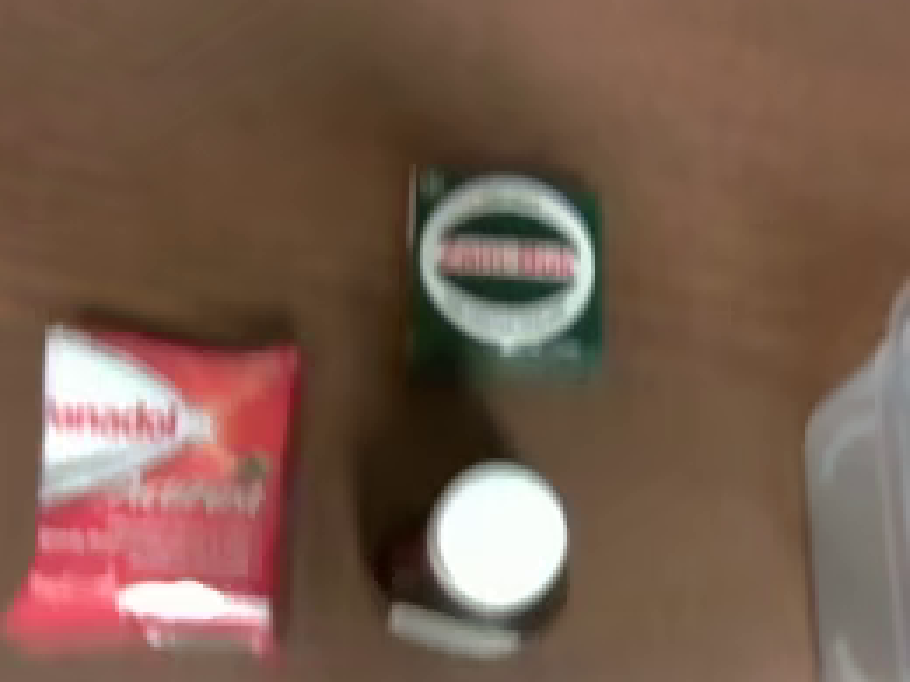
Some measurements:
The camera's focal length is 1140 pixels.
camera proximity the green box near x=505, y=225 vs the red packet near x=155, y=571:
The red packet.
breadth of the green box near x=505, y=225:
61 millimetres.
the red packet near x=155, y=571 width, estimated:
65 millimetres.
